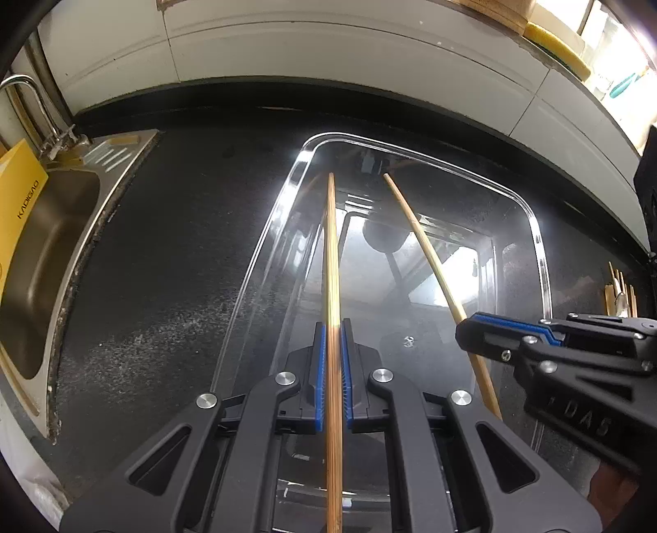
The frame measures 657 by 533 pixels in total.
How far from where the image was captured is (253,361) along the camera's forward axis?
128mm

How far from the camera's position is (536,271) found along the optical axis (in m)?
0.148

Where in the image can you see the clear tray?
(538, 263)

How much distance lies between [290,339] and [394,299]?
0.076 m

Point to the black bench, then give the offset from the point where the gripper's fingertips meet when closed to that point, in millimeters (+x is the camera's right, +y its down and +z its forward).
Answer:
[164,246], offset (-136, -51, 46)

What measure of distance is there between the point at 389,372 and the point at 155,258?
0.192 m

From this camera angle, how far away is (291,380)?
7.7 cm

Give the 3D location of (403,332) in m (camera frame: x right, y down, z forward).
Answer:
(0.051, 0.046, 0.163)

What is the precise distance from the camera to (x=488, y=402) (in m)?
0.104

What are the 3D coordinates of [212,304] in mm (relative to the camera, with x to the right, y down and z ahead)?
(-82, 27, 162)

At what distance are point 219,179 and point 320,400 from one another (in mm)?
207

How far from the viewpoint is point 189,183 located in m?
0.205

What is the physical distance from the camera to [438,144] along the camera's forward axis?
0.256 m

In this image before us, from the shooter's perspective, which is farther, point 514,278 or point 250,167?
point 250,167

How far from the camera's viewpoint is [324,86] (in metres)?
0.228

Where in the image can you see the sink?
(49, 246)

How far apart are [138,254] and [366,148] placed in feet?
0.684

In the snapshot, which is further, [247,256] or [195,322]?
[247,256]

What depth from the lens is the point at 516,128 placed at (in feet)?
0.702
